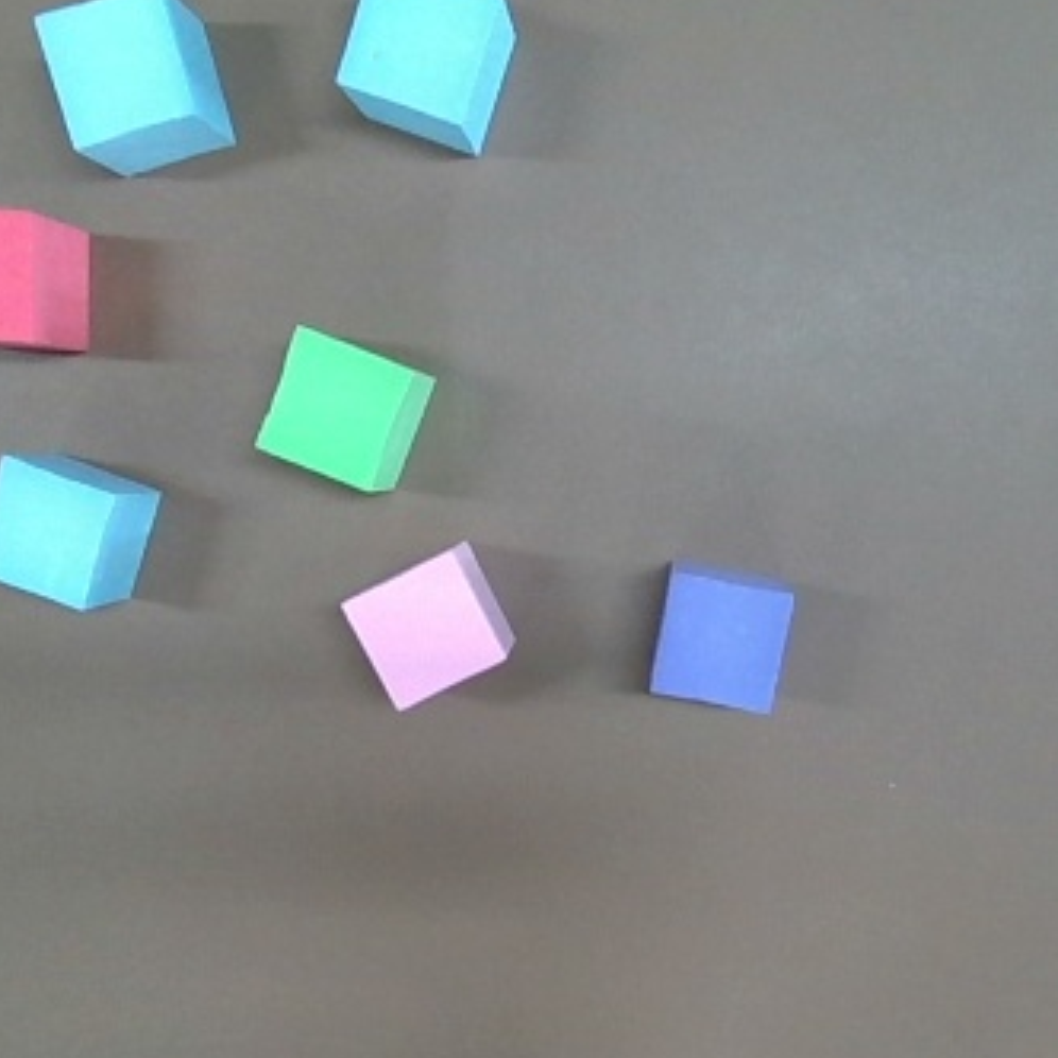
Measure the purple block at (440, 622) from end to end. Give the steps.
True size ≈ 6.7 cm
Edge pixels: (370, 658), (492, 597)
Size in pixels = √((492 − 370)² + (658 − 597)²) = 136 px
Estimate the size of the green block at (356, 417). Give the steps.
True size ≈ 6.9 cm
Edge pixels: (277, 387), (414, 439)
Size in pixels = √((414 − 277)² + (439 − 387)²) = 147 px
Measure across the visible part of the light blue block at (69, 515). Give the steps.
True size ≈ 7.0 cm
Edge pixels: (45, 596), (86, 462)
Size in pixels = √((86 − 45)² + (596 − 462)²) = 140 px
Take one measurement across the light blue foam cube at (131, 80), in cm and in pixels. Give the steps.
True size ≈ 7.4 cm
Edge pixels: (58, 103), (210, 57)
Size in pixels = √((210 − 58)² + (103 − 57)²) = 159 px
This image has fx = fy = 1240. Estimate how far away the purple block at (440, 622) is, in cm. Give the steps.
Distance = focal length × true size / size in pixels = 1240 × 6.7 / 136 = 61.1 cm
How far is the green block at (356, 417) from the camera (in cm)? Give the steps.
Distance = focal length × true size / size in pixels = 1240 × 6.9 / 147 = 58.2 cm
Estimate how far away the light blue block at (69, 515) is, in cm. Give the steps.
Distance = focal length × true size / size in pixels = 1240 × 7.0 / 140 = 62.0 cm
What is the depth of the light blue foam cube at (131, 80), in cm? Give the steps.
Distance = focal length × true size / size in pixels = 1240 × 7.4 / 159 = 57.7 cm
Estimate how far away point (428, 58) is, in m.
0.552
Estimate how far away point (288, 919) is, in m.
0.695
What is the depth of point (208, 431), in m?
0.646
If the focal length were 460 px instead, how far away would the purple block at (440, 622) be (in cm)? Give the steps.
Distance = focal length × true size / size in pixels = 460 × 6.7 / 136 = 22.7 cm
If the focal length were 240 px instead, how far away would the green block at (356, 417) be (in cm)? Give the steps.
Distance = focal length × true size / size in pixels = 240 × 6.9 / 147 = 11.3 cm
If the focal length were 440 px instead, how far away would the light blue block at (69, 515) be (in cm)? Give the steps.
Distance = focal length × true size / size in pixels = 440 × 7.0 / 140 = 22.0 cm
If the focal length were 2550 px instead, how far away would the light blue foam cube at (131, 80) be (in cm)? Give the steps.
Distance = focal length × true size / size in pixels = 2550 × 7.4 / 159 = 118.7 cm
